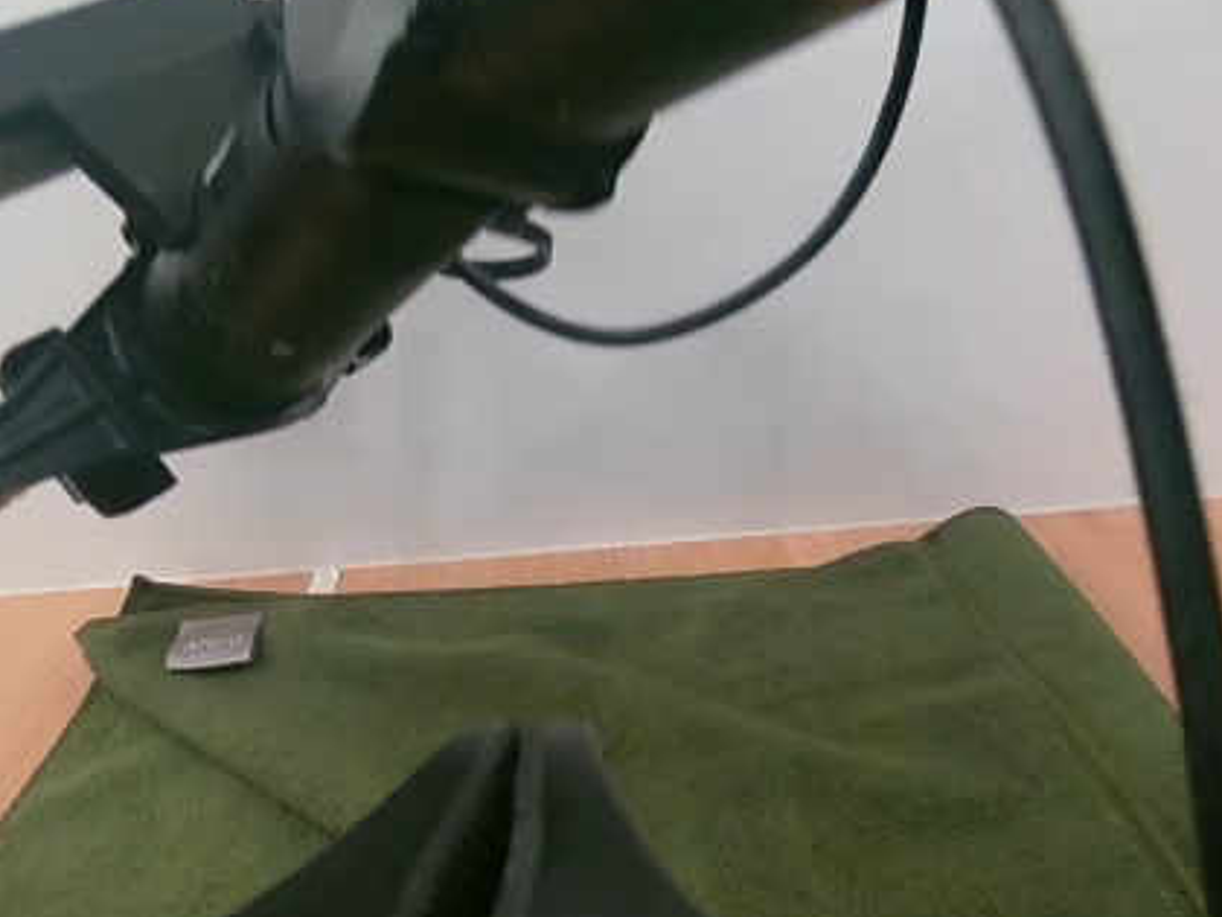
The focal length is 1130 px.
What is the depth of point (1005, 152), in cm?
43.1
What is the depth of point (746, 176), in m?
0.432
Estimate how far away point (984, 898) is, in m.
0.302
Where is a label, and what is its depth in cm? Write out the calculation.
Position in the image: (213, 641)
Edges: (170, 648), (257, 638)
Apparent size = sqrt((257 - 170)**2 + (648 - 638)**2) = 88 px
True size ~ 3.3 cm
Distance = focal length * true size / apparent size = 1130 * 3.3 / 88 = 42.4 cm
